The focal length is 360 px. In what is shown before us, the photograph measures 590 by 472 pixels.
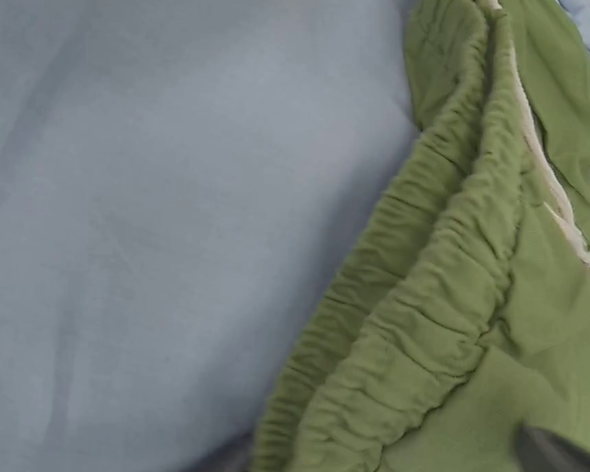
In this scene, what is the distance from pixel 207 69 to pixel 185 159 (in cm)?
2.5

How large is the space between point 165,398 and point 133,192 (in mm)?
44

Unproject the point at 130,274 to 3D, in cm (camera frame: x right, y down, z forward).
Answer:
(-3.5, 0.8, 7.4)

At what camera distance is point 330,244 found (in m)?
0.104

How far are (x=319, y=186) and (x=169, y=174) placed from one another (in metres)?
0.043

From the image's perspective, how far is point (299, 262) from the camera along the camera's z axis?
98 millimetres

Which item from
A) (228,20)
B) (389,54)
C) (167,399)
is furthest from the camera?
(389,54)

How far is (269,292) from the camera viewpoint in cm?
9.1

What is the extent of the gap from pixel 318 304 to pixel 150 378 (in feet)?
0.150

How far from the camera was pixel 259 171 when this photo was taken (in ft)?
0.311

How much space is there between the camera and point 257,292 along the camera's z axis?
0.089 m

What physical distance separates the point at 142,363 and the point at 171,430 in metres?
0.016

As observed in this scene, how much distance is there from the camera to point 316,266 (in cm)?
10.1

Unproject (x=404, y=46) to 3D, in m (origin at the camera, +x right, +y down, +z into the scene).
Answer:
(0.044, -0.083, 0.139)

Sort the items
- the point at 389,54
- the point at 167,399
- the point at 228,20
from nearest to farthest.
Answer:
the point at 167,399, the point at 228,20, the point at 389,54

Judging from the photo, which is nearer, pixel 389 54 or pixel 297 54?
pixel 297 54

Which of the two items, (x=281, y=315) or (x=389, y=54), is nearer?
(x=281, y=315)

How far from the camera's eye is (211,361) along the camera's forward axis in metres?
0.080

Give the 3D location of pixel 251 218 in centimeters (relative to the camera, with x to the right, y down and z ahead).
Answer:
(-1.1, -0.4, 9.2)

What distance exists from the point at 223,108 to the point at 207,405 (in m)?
0.071

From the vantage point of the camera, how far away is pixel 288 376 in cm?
8.5

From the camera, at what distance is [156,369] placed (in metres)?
0.074

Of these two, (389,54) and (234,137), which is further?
(389,54)
